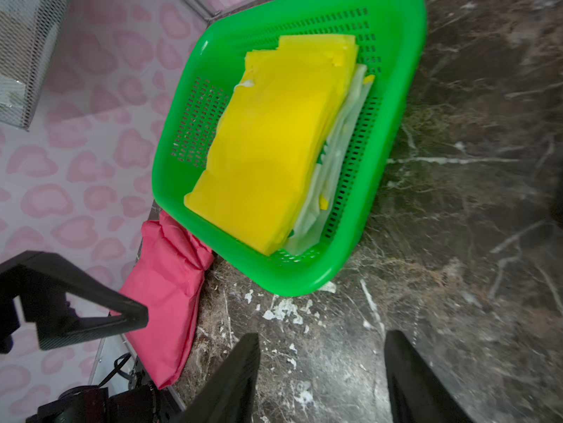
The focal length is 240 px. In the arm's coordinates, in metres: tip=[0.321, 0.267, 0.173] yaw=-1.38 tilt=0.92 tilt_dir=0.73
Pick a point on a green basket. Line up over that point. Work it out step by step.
Green basket: pixel (387, 24)
Where the gripper would land: (413, 314)
Gap right in the picture ≈ 0.019 m (as if seen from straight overhead; perspective puts the point's pixel left of the landing spot)
Gap up in the picture ≈ 0.237 m
Picture right, in the arm's axes = (cos(yaw), sin(yaw)) = (cos(-1.38), sin(-1.38)) = (0.190, -0.982)
Picture up, in the arm's axes = (-sin(yaw), cos(yaw)) = (0.982, 0.190)
Move = gap right × picture right + gap up × picture up = 0.019 × (0.190, -0.982) + 0.237 × (0.982, 0.190) = (0.236, 0.026) m
New position = tip + move = (0.321, 0.267) + (0.236, 0.026) = (0.557, 0.293) m
Length of the move = √(0.236² + 0.026²) = 0.237 m
Lined up to begin with (within 0.02 m)? 0.237 ≥ 0.02, so no
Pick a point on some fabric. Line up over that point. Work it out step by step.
Fabric: pixel (164, 282)
Where the gripper would land: (413, 314)
Gap right in the picture ≈ -0.408 m
Gap up in the picture ≈ 0.026 m
Picture right, in the arm's axes = (cos(yaw), sin(yaw)) = (cos(-1.38), sin(-1.38)) = (0.190, -0.982)
Picture up, in the arm's axes = (-sin(yaw), cos(yaw)) = (0.982, 0.190)
Move = gap right × picture right + gap up × picture up = -0.408 × (0.190, -0.982) + 0.026 × (0.982, 0.190) = (-0.052, 0.406) m
New position = tip + move = (0.321, 0.267) + (-0.052, 0.406) = (0.269, 0.673) m
Length of the move = √((-0.052)² + 0.406²) = 0.409 m
Lined up to begin with (within 0.02 m)? 0.409 ≥ 0.02, so no
